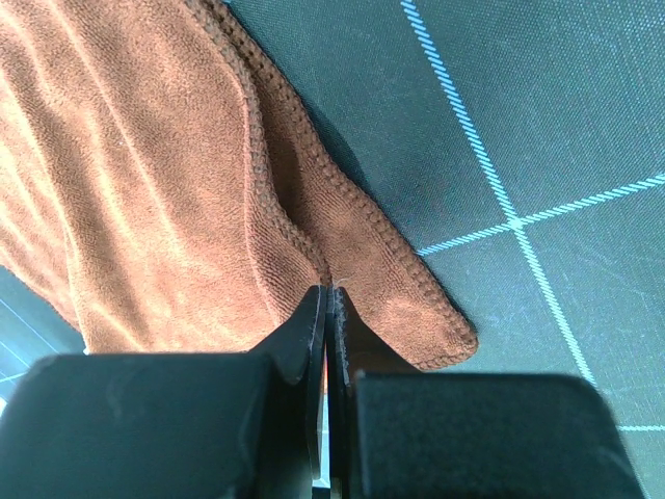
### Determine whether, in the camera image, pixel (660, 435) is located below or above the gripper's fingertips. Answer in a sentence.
In the camera image, pixel (660, 435) is below the gripper's fingertips.

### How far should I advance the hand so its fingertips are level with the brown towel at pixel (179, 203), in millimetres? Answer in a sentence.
For the fingertips to be even with the brown towel at pixel (179, 203), the arm must advance 46 millimetres.

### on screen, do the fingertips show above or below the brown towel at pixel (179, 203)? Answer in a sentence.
The fingertips appear below the brown towel at pixel (179, 203) in the photo.

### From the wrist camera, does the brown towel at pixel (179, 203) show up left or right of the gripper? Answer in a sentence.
In this image, the brown towel at pixel (179, 203) sits on the gripper's left.

